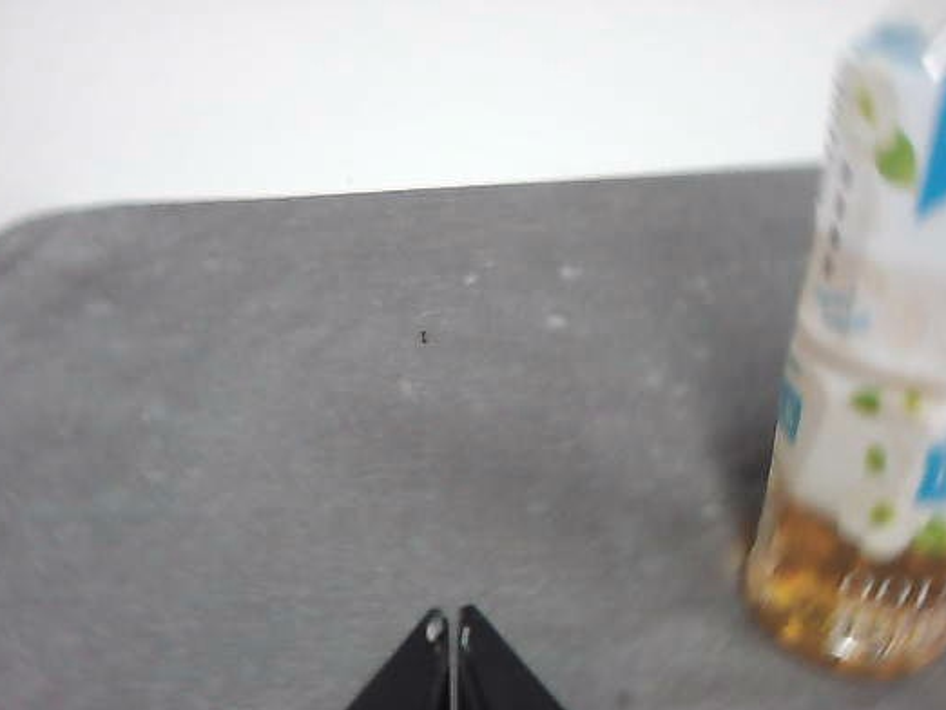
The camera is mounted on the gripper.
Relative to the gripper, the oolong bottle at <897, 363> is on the right.
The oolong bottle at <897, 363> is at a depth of 19.8 cm.
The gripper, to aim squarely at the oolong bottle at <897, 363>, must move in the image up.
